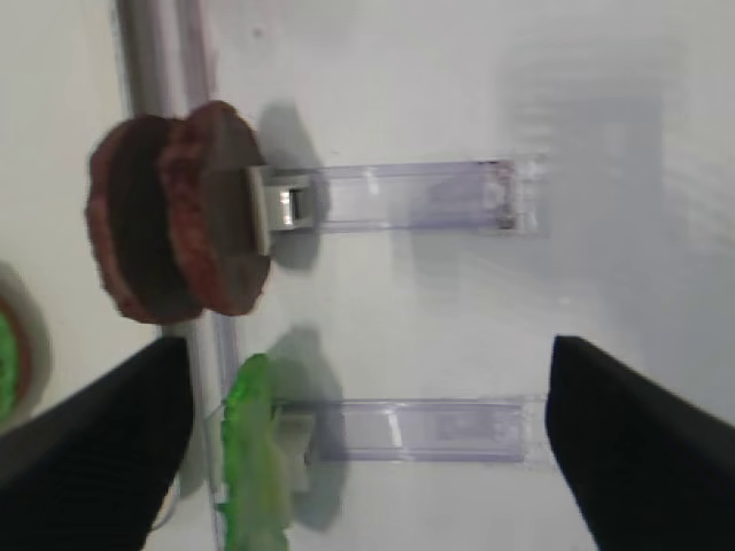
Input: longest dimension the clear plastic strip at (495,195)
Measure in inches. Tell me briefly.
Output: Around 4.3 inches, longest side.
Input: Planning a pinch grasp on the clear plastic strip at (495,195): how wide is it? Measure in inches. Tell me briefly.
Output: Around 1.3 inches, I'd say.
